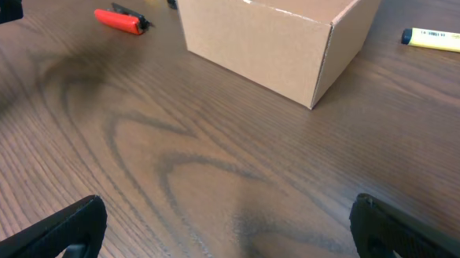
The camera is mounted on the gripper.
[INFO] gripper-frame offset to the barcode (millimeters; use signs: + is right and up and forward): (262, 41, 263)
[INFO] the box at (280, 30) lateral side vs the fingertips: right
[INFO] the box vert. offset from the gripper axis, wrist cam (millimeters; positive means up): 51
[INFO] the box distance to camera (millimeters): 229
